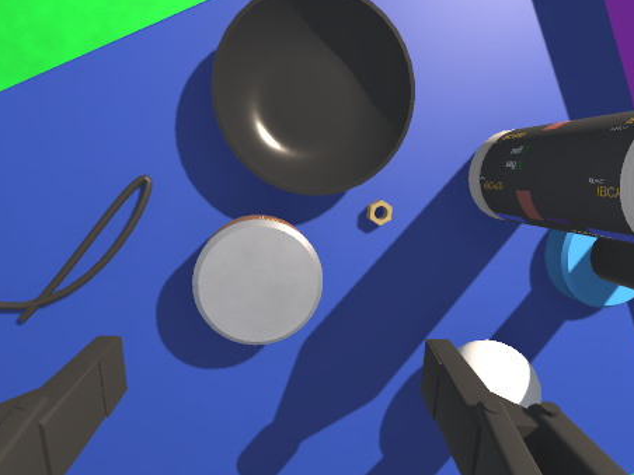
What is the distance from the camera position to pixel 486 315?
1.078 ft

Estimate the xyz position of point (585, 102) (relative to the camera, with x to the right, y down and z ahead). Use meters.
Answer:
(0.209, -0.105, 0.313)

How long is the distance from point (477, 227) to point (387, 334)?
0.359 feet

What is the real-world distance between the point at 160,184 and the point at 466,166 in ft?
0.74

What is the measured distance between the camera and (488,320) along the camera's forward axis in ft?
1.08

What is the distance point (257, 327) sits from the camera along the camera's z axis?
0.854 ft

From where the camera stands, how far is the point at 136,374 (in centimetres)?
28.7

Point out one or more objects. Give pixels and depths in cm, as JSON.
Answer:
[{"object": "nut", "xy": [385, 216], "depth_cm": 29.4}, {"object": "bowl", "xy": [313, 87], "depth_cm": 27.1}, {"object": "can", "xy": [257, 280], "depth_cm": 25.5}, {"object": "bottle", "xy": [633, 177], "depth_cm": 17.7}]

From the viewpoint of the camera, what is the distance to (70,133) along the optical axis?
0.25 metres

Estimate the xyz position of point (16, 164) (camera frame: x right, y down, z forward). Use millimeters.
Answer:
(-194, -47, 251)

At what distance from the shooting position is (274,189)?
282mm

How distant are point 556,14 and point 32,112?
373mm

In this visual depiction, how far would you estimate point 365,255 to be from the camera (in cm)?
30.2

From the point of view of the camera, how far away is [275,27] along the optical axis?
0.833ft
